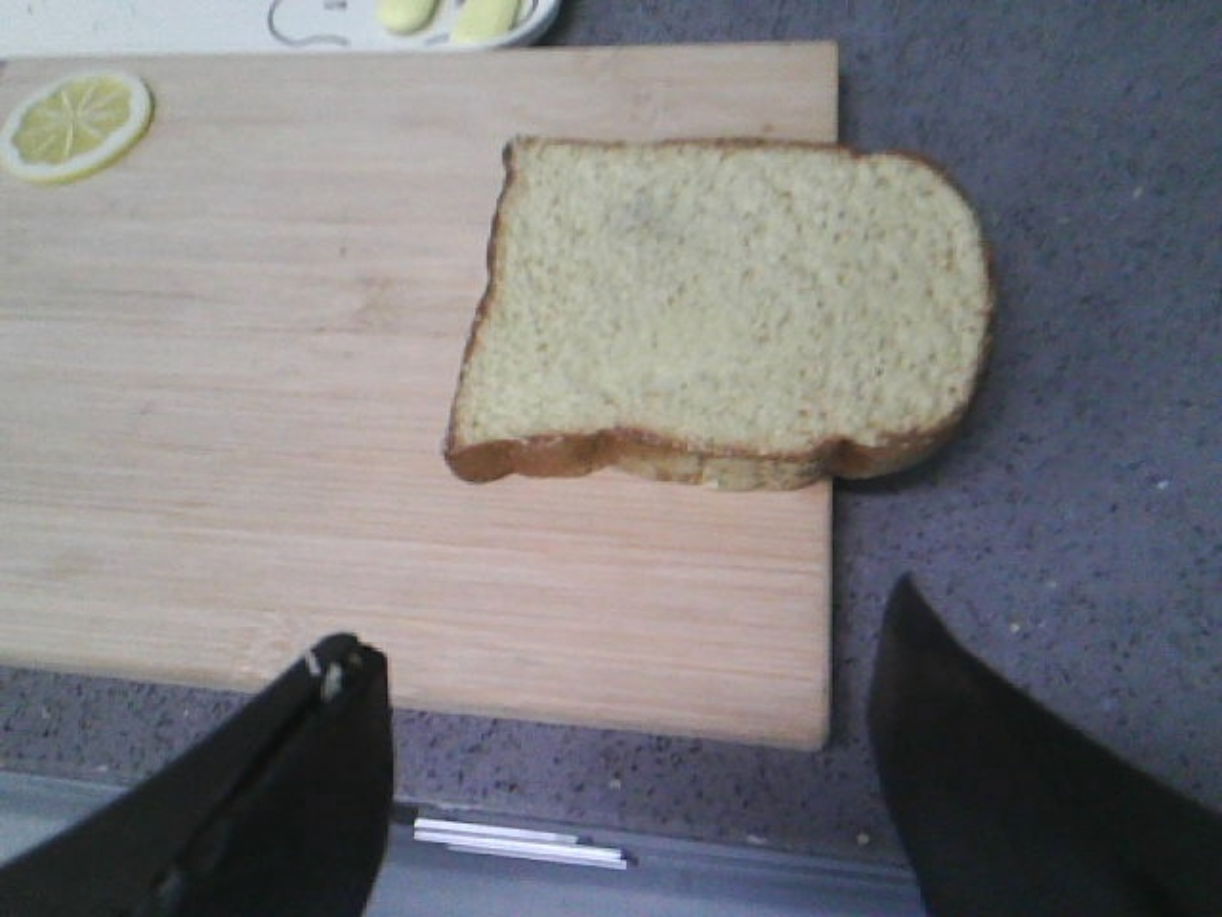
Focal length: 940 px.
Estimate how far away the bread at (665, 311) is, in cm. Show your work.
Physical size ≈ 13.8 cm
Opposite edges: (480, 306), (990, 322)
Apparent size = sqrt((990 - 480)^2 + (322 - 306)^2) = 510 px
Distance = focal length * physical size / apparent size = 940 * 13.8 / 510 = 25.4 cm
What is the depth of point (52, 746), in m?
0.262
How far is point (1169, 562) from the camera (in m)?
0.243
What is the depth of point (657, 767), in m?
0.235
